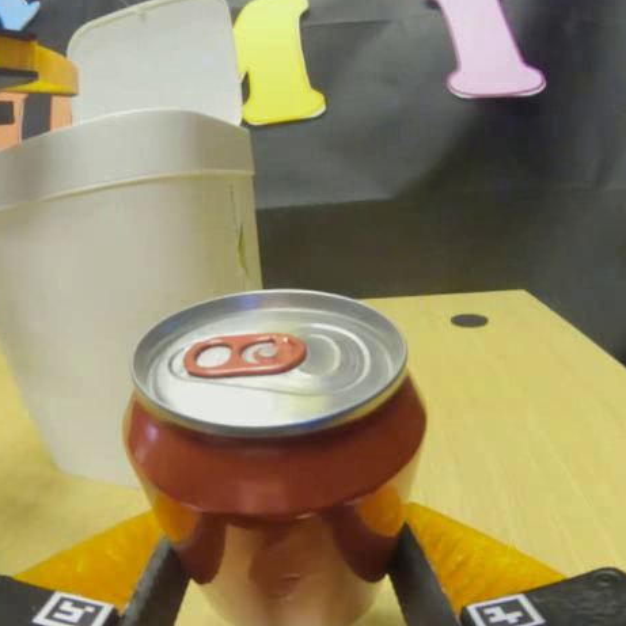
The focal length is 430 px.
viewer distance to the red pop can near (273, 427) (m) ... 0.07
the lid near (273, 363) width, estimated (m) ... 0.05
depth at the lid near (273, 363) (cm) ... 8
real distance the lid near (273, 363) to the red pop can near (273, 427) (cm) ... 2
